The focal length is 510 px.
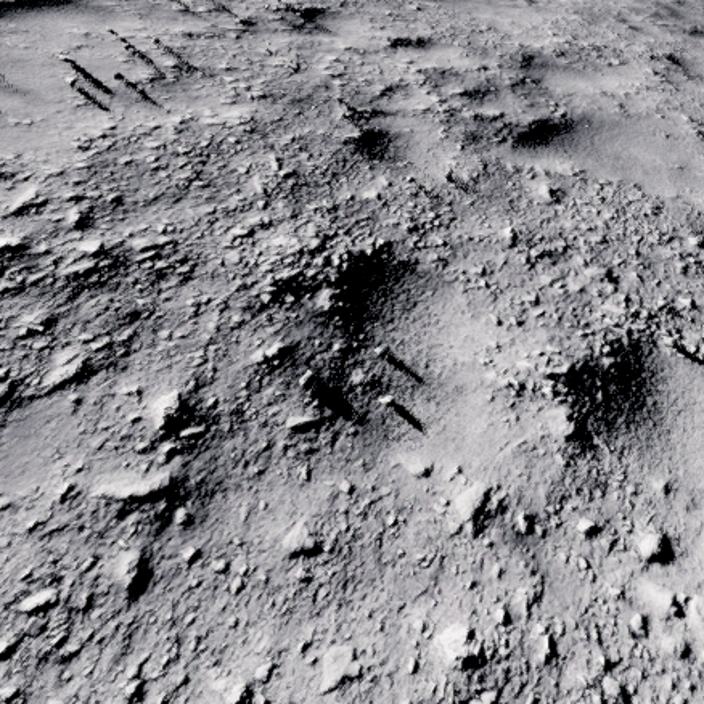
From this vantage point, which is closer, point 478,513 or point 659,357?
point 478,513

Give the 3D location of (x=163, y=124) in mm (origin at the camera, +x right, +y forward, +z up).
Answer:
(-1016, 2876, 1250)

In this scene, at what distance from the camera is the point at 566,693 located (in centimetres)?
119

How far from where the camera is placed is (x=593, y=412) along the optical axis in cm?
175

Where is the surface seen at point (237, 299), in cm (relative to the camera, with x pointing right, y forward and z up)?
(-43, 201, 20)

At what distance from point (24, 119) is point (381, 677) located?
300cm

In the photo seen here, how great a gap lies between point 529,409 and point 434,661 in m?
0.85

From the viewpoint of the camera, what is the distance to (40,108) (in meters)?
2.85

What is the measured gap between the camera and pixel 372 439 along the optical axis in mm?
1625

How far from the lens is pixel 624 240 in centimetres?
255

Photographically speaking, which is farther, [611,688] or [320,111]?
[320,111]

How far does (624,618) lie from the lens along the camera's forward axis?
1298 mm

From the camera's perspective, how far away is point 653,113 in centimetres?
400

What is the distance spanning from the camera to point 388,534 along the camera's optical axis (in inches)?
56.0

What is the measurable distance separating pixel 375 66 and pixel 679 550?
3925 mm

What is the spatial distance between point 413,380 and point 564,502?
621 mm

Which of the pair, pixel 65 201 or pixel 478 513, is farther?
pixel 65 201

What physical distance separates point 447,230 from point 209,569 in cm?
178

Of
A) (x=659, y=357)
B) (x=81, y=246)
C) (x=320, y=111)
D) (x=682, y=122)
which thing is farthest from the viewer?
(x=682, y=122)

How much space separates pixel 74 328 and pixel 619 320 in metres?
2.09

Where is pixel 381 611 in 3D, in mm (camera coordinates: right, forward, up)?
(80, 1293, -627)

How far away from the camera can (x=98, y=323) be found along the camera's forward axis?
1.87m

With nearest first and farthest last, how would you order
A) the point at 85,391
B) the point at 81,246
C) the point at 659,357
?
the point at 85,391 < the point at 659,357 < the point at 81,246
